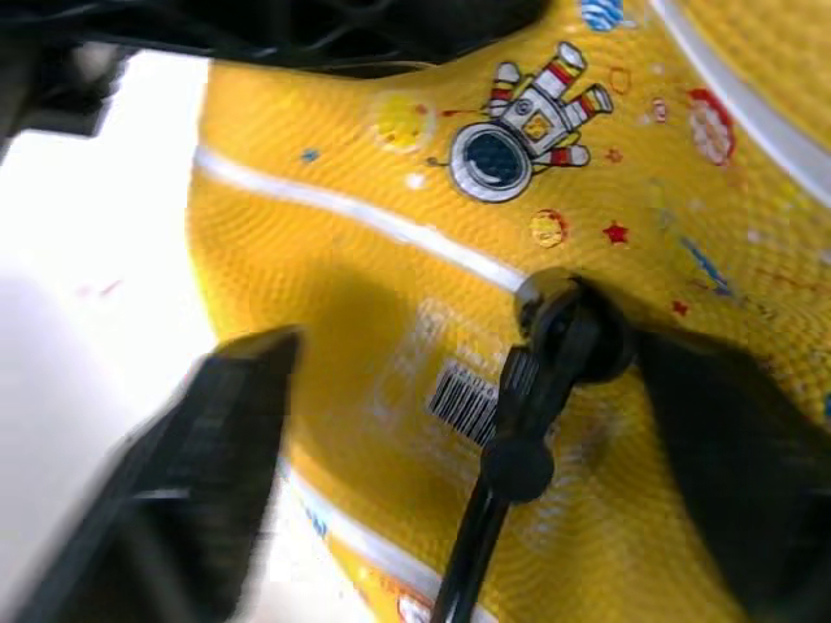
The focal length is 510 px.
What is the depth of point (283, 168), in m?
0.108
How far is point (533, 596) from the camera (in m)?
0.093
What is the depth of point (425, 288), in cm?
11.3
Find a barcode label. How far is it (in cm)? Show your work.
Pixel: (462, 401)
Edges: (453, 425), (482, 378)
Size in pixels = √((482 - 453)² + (425 - 378)²) = 55 px
Real size ≈ 1.2 cm
Depth = focal length × real size / size in pixels = 510 × 1.2 / 55 = 11.1 cm
